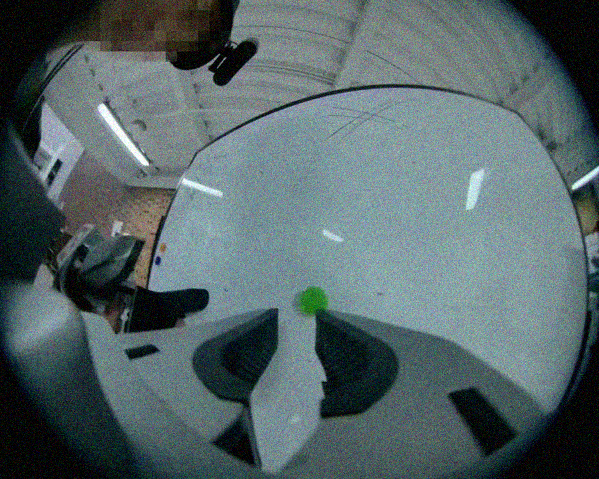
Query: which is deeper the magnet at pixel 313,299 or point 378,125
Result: Point 378,125
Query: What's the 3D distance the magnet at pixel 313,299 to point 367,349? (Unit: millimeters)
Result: Around 95 mm
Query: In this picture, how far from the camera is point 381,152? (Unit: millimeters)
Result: Around 174 mm
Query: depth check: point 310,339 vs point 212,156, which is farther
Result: Point 212,156
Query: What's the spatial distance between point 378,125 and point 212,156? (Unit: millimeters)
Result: Around 472 mm
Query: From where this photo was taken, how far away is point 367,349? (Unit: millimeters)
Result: Around 53 mm
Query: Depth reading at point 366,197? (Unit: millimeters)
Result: Around 164 mm
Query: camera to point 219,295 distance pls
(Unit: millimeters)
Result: Around 200 mm
